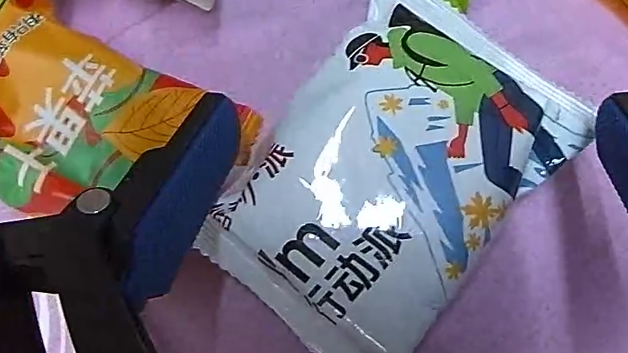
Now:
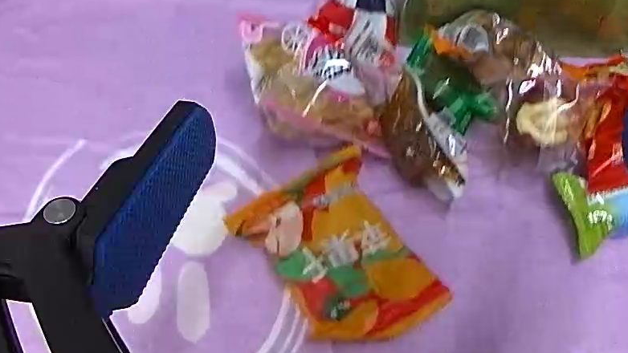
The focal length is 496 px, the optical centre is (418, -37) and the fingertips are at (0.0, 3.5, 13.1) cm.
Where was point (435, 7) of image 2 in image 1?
out of view
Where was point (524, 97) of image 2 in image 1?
out of view
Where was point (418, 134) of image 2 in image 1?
out of view
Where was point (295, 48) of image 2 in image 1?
out of view
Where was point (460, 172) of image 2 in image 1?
out of view
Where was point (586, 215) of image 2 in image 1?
out of view
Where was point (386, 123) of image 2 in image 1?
out of view
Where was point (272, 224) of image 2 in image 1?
out of view
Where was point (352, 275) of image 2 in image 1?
[95, 155]
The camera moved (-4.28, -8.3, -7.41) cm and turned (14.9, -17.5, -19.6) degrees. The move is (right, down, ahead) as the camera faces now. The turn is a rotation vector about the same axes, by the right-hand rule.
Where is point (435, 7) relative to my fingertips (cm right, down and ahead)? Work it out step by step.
Match in image 1: out of view, so can't triangulate
Estimated depth ≈ 29.2 cm
Right of the camera = (x - centre x) · depth / focal length = (435 - 418) · 29.2 / 496 = 1.0 cm
Down from the camera = (y - centre y) · depth / focal length = (7 - (-37)) · 29.2 / 496 = 2.6 cm
Offset = (right, down, depth) - fingertips = (1.0, 2.6, 29.2) - (0.0, 3.5, 13.1) = (1.0, -0.9, 16.1) cm
Between the fingers? no
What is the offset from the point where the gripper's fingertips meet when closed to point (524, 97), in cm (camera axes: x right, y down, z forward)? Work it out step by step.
Match in image 1: out of view, so can't triangulate
Estimated depth ≈ 24.1 cm
Right of the camera ≈ 5.3 cm
Down from the camera ≈ 6.8 cm
Offset = (right, down, depth) - fingertips = (5.3, 6.8, 24.1) - (0.0, 3.5, 13.1) = (5.3, 3.3, 11.0) cm
Between the fingers? no
